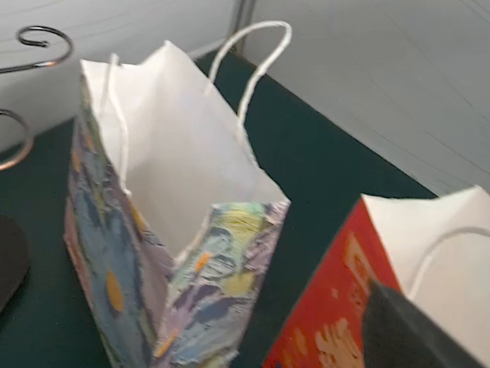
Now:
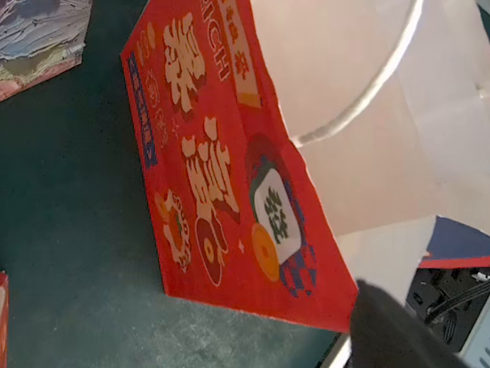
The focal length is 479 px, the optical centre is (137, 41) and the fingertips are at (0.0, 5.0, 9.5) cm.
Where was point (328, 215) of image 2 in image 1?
out of view
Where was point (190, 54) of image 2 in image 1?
[349, 357]
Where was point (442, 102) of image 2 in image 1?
out of view
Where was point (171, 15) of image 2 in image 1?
[322, 321]
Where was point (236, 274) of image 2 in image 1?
out of view
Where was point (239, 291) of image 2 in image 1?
out of view
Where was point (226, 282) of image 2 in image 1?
out of view
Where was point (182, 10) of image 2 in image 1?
[334, 316]
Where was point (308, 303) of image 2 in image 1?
out of view
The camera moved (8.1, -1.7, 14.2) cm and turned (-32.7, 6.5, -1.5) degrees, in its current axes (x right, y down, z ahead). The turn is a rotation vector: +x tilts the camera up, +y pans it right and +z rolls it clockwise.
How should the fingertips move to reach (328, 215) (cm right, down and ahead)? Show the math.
Match in image 1: out of view, so can't triangulate
Estimated depth ≈ 24.4 cm
Right of the camera ≈ 9.8 cm
Down from the camera ≈ 8.3 cm
From the fingertips = (right, down, depth) - fingertips = (9.8, 8.3, 24.4) - (0.0, 5.0, 9.5) = (9.8, 3.3, 14.9) cm
Is that point where the fingertips would close? no
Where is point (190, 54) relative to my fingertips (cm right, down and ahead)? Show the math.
Match in image 1: (349, 357)
Lens distortion: small, but non-square pixels can throw off triangulation
Estimated depth ≈ 30.5 cm
Right of the camera = (x - centre x) × depth / focal length = (190 - 137) × 30.5 / 479 = 3.4 cm
Down from the camera = (y - centre y) × depth / focal length = (54 - 41) × 30.5 / 479 = 0.8 cm
From the fingertips = (right, down, depth) - fingertips = (3.4, 0.8, 30.5) - (0.0, 5.0, 9.5) = (3.4, -4.2, 21.0) cm
Is that point where the fingertips would close? no
